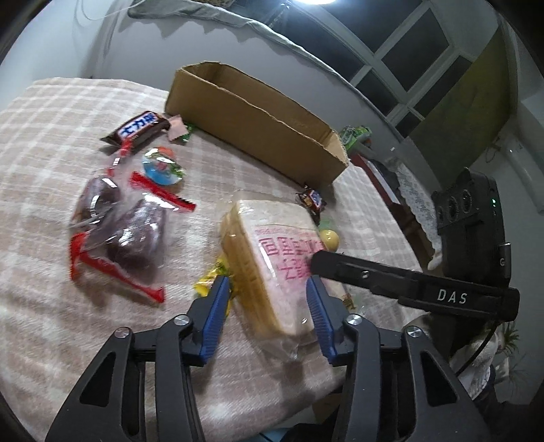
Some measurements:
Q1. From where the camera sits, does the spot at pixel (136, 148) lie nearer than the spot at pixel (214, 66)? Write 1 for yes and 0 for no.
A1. 1

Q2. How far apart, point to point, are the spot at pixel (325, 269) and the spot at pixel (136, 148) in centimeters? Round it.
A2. 20 centimeters.

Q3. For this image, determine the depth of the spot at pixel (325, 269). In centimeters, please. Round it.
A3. 13 centimeters.

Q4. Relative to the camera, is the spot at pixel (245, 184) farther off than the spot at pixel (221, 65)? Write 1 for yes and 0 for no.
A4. 0

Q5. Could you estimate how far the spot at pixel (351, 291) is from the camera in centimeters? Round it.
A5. 21 centimeters.

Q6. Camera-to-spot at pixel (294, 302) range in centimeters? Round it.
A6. 12 centimeters.

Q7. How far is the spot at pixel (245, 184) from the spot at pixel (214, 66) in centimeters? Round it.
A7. 25 centimeters.

